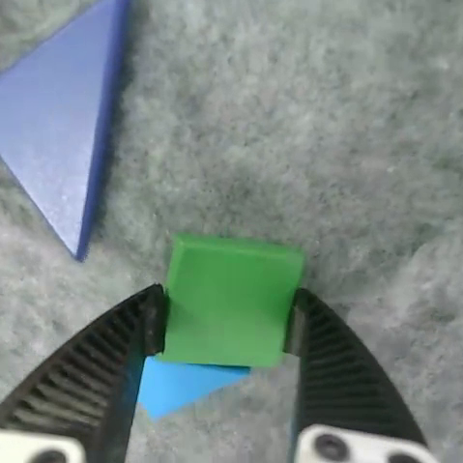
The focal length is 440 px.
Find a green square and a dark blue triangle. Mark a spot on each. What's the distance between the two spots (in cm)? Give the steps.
Green square: pixel (233, 287), depth ≈ 11.4 cm
Dark blue triangle: pixel (42, 113), depth ≈ 10.3 cm
Difference in the image plane ≈ 6.2 cm
Depth difference = 11.4 − 10.3 = 1.1 cm
Distance = √(difference in the image plane² + depth difference²) = √(6.2² + 1.1²) = 6.3 cm
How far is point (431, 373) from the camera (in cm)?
13.6
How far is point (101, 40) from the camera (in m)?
0.095
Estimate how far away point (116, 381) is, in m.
0.090
